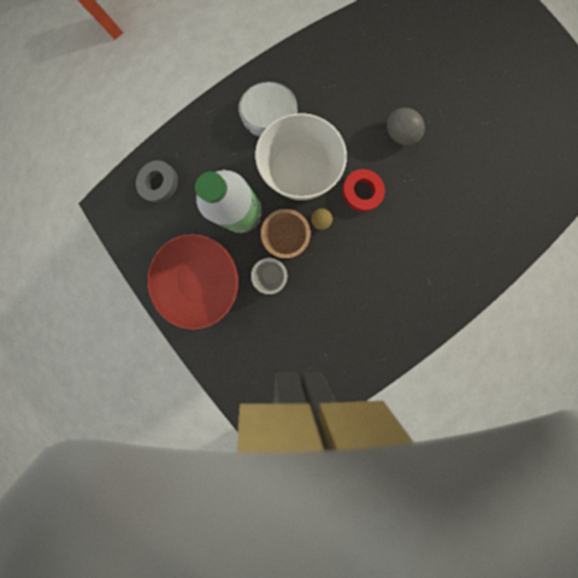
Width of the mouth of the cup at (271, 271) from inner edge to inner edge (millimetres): 41
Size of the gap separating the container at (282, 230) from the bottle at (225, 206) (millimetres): 14
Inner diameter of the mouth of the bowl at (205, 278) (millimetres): 130
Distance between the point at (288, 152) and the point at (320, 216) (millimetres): 112
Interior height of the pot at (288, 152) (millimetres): 77
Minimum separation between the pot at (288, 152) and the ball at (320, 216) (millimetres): 18
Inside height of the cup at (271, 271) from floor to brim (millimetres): 37
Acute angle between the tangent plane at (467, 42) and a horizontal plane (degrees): 0
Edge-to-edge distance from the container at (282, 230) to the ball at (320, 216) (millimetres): 9
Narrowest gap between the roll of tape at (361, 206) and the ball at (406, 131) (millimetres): 61
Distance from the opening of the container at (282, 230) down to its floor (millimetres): 47
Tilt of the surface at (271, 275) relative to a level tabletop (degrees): 0
